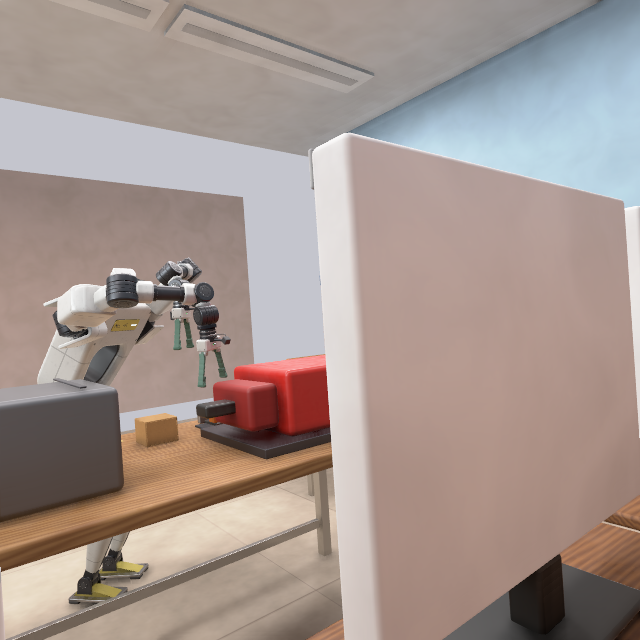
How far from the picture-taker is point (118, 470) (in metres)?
1.19

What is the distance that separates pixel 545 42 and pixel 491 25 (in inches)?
18.29

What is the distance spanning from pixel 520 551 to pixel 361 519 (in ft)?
1.05

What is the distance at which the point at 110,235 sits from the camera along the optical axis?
6909 millimetres

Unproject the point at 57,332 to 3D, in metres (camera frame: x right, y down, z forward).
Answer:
(-1.089, 0.052, 2.015)

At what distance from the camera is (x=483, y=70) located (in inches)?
161.50

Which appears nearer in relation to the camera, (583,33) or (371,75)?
(583,33)

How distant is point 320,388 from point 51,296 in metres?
6.03

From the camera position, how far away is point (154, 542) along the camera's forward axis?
2637mm

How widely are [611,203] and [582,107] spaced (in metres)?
3.13

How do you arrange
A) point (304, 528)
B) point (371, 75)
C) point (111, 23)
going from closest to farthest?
point (304, 528) → point (111, 23) → point (371, 75)

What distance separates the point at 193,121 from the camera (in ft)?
16.08

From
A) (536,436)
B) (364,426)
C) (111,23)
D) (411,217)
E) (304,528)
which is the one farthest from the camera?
(111,23)

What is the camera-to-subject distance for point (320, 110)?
484.2cm

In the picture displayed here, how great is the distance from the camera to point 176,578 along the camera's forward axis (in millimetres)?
1914

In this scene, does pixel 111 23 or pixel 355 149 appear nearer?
pixel 355 149

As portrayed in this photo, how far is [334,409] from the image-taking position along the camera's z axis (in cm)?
57.8

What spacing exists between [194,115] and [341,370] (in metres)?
4.84

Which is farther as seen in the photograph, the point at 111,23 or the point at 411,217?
the point at 111,23

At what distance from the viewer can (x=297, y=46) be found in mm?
3660

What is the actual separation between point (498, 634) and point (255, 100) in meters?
4.62

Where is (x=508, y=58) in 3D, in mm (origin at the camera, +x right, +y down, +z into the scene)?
(1521, -2111, 3923)

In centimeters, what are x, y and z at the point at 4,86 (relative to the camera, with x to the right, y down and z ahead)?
(-258.2, -191.1, 397.8)
